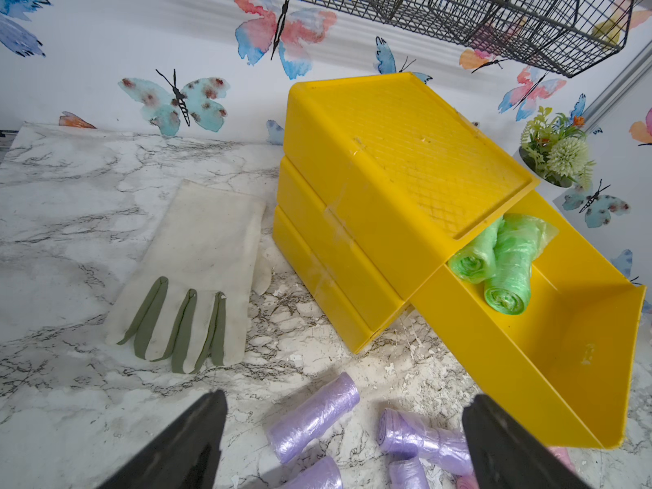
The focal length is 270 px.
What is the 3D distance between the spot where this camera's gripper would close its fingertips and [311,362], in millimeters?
263

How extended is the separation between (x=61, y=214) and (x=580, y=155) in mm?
814

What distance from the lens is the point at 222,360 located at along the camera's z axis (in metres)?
0.316

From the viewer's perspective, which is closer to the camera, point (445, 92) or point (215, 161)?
point (215, 161)

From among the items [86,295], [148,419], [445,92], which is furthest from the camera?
[445,92]

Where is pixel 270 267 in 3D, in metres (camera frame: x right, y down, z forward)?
(-0.078, 0.032, 0.402)

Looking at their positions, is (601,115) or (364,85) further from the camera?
(601,115)

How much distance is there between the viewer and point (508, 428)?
0.068m

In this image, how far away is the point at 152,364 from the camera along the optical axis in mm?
306

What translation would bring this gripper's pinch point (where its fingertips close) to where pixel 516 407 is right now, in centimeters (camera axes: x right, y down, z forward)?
(13.4, 6.0, 9.7)

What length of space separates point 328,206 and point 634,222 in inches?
31.19

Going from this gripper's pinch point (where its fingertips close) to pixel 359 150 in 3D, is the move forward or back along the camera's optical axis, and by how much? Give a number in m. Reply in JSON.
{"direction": "forward", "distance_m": 0.130}

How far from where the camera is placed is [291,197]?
0.328 meters

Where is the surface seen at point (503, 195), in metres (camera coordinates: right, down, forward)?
(0.159, -0.041, 0.237)

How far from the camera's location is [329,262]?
0.311m

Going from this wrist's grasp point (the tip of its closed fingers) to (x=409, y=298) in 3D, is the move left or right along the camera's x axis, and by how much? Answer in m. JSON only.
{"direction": "right", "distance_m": 0.068}

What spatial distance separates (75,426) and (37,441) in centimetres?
2.6

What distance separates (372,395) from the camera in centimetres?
33.4

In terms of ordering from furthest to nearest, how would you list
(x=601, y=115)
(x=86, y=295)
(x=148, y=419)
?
(x=601, y=115) → (x=86, y=295) → (x=148, y=419)

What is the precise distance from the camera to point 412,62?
1.628 ft

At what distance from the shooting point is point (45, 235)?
36.0cm

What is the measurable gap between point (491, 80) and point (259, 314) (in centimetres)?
62.6

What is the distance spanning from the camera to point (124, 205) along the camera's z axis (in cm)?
40.6

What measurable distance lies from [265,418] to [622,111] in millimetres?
976

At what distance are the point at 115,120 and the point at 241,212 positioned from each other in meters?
0.251

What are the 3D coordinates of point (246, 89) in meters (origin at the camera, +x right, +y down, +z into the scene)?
(-0.130, -0.240, 0.469)

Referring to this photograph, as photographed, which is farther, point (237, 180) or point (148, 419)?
point (237, 180)
